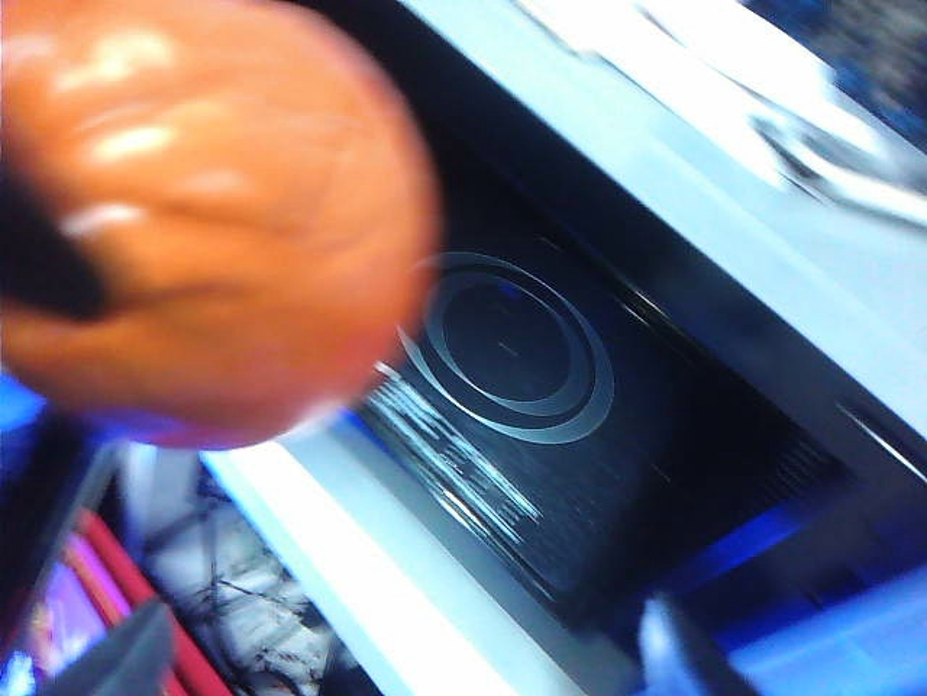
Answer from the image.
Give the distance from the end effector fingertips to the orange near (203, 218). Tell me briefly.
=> Roughly 0.060 m.
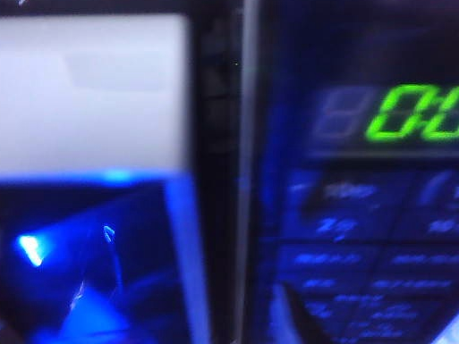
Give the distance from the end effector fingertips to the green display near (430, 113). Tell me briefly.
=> Roughly 0.068 m.
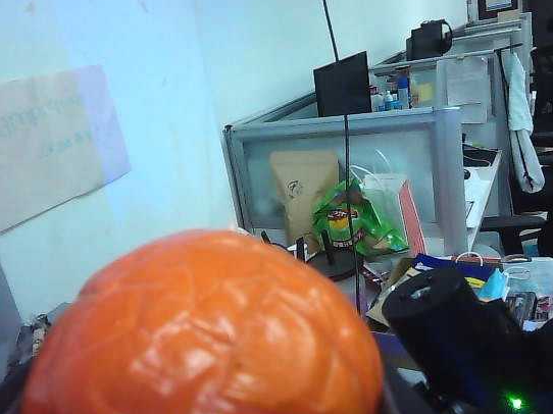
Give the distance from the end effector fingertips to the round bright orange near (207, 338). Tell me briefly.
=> Roughly 0.023 m.
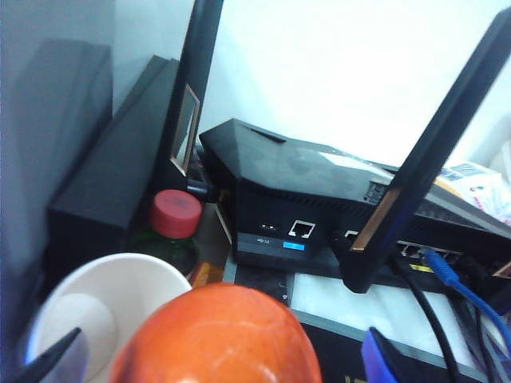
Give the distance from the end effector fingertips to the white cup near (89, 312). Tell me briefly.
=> Roughly 0.096 m.
